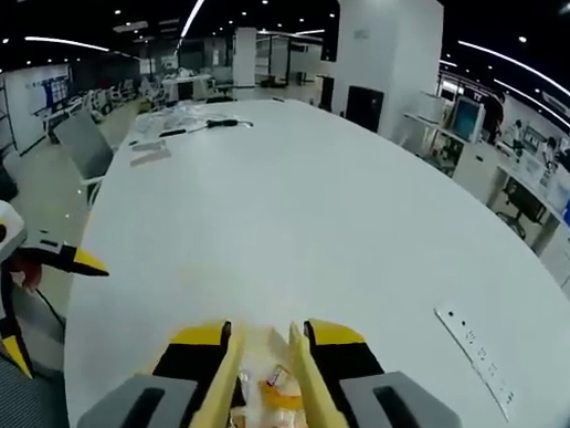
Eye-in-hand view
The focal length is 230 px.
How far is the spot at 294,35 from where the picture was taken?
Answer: The spot at 294,35 is at a depth of 5.40 metres.
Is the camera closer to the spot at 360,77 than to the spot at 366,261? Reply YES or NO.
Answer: NO.
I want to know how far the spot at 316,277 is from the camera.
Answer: The camera is separated from the spot at 316,277 by 0.36 metres.
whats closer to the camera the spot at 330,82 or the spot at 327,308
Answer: For the spot at 330,82 versus the spot at 327,308, closer to the camera is the spot at 327,308.
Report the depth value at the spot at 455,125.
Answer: The depth of the spot at 455,125 is 1.72 metres.
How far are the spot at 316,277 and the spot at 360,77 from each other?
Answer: The distance from the spot at 316,277 to the spot at 360,77 is 2.94 metres.
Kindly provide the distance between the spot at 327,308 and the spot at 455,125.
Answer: Straight-line distance, the spot at 327,308 to the spot at 455,125: 2.37 metres.
